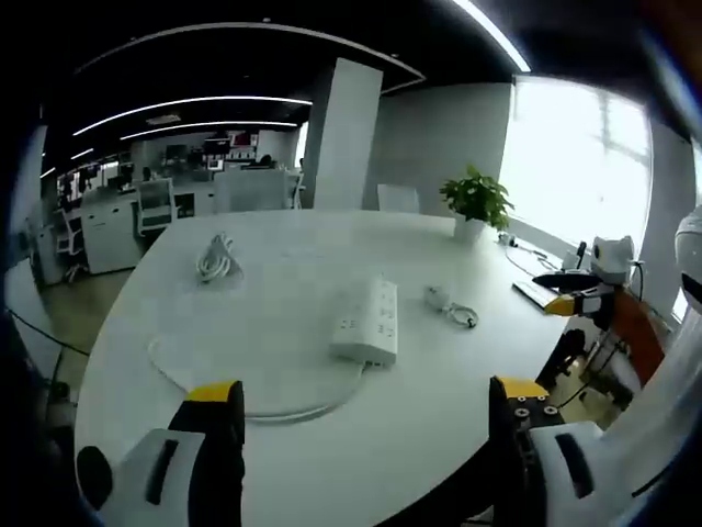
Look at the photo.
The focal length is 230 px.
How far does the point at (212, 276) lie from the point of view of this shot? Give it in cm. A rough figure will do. approx. 39 centimeters
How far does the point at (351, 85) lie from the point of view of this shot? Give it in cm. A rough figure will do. approx. 211 centimeters
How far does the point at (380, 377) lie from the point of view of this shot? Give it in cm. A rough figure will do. approx. 28 centimeters
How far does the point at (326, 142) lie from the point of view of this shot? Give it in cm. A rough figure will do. approx. 240 centimeters
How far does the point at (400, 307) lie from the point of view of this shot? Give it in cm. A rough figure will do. approx. 44 centimeters
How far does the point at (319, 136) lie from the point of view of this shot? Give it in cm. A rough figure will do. approx. 241 centimeters
